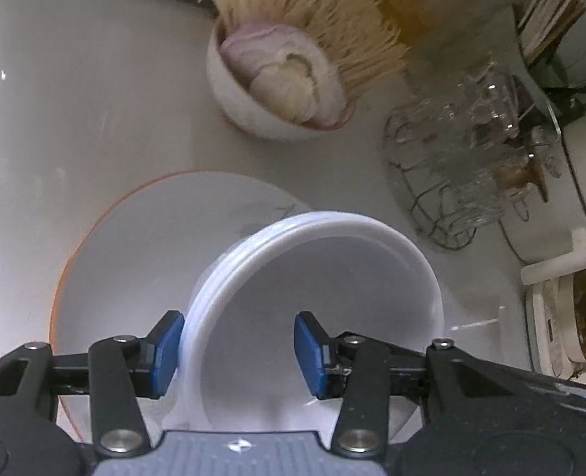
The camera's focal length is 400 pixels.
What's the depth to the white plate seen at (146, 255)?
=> The camera is 19.9 cm from the white plate seen at (146, 255).
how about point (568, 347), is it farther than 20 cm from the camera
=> yep
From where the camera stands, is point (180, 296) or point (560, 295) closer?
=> That would be point (180, 296).
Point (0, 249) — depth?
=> Close to 18.5 cm.
